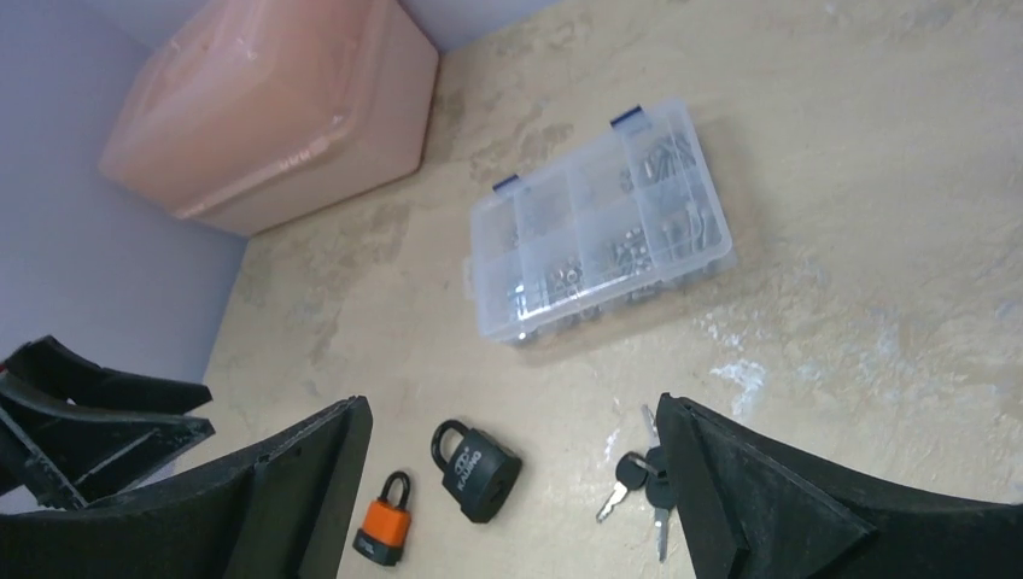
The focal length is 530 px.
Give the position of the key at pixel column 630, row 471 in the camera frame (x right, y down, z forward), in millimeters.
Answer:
[73, 116, 348]
